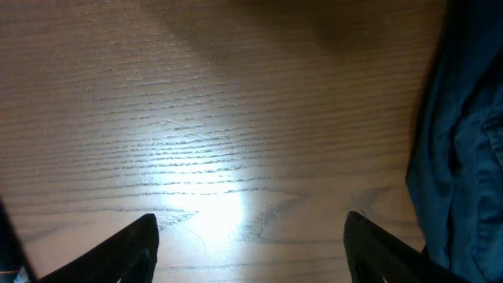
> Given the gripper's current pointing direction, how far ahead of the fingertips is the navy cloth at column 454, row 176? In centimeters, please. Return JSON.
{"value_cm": 8.8}
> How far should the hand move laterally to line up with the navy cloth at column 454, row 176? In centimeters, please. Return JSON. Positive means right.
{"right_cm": 15.1}
